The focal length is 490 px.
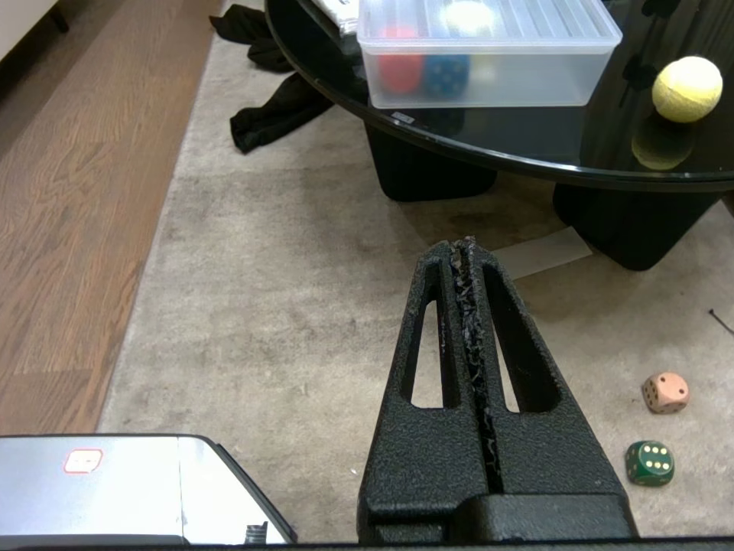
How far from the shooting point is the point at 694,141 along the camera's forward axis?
1.536ft

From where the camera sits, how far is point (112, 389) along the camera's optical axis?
2.617 feet

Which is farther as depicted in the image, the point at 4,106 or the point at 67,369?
the point at 4,106

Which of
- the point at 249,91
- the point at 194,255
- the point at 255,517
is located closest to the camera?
the point at 255,517

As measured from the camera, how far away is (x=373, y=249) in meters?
0.917

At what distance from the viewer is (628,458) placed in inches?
25.59

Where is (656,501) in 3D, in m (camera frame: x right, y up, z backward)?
(0.395, -0.310, -0.635)

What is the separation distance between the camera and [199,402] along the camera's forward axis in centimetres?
76.7

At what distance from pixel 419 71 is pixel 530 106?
12.7cm

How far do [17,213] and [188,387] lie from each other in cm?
60.8

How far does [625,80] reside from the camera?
541 millimetres

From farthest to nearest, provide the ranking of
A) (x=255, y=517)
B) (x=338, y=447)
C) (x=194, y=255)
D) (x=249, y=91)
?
(x=249, y=91), (x=194, y=255), (x=338, y=447), (x=255, y=517)

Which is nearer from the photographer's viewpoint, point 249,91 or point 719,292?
point 719,292

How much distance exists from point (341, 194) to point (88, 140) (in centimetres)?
65.1

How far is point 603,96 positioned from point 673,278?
0.480m

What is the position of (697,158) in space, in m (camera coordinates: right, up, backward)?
(0.324, 0.115, -0.453)

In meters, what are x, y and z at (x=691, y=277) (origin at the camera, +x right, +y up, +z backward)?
(0.589, -0.003, -0.842)

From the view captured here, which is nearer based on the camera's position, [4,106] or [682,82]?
[682,82]

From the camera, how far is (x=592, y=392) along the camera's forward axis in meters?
0.734

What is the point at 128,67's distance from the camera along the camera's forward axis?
140.6cm

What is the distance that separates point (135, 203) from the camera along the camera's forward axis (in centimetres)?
106.0

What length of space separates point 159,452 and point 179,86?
1.120 metres

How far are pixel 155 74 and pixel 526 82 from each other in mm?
1199
